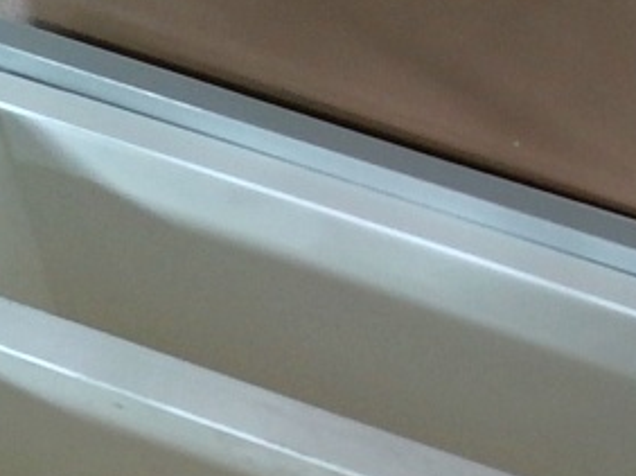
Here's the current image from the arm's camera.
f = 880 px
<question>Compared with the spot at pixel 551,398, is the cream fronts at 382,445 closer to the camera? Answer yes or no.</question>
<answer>yes</answer>
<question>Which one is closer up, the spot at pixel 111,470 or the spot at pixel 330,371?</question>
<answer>the spot at pixel 111,470</answer>
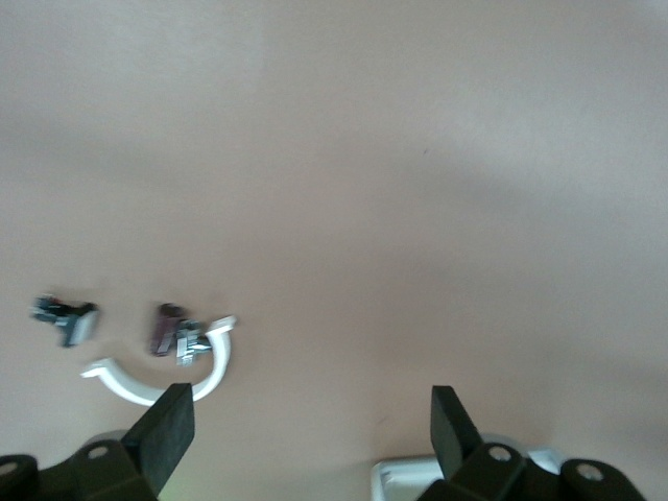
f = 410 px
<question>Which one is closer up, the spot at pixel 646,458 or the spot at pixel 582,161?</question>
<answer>the spot at pixel 582,161</answer>
